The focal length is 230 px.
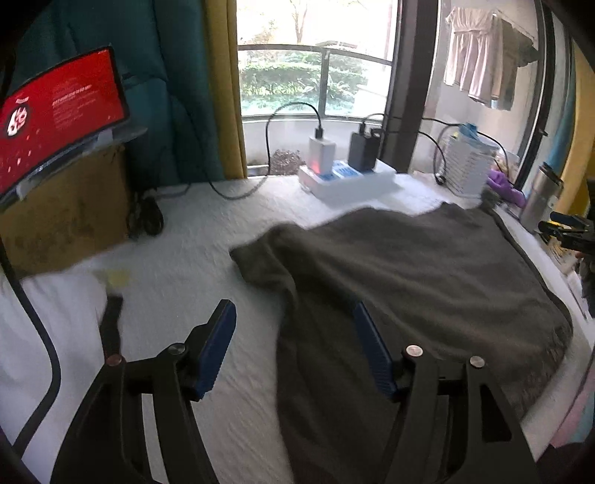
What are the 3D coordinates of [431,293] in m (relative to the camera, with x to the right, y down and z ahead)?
(0.156, 0.054, 0.224)

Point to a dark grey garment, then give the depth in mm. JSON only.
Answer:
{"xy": [409, 276], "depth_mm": 242}

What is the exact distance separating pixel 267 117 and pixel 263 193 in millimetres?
1623

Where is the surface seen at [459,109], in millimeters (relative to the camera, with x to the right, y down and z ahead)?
(1735, -1443, 1630)

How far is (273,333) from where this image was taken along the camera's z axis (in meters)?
0.195

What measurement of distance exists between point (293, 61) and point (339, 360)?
6.474 ft

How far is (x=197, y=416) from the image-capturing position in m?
0.132

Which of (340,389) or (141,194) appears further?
(141,194)

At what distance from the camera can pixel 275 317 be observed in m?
0.207

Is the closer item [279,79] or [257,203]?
[257,203]

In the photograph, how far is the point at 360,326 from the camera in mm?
102

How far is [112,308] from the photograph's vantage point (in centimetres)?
17.8

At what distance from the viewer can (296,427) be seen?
0.416ft

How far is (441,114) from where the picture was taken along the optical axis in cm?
168.2

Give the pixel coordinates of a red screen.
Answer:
[56, 108]

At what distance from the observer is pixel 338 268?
22.4cm

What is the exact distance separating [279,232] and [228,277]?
0.078 metres

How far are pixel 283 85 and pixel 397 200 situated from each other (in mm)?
1698

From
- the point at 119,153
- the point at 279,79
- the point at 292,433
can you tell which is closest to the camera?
the point at 292,433
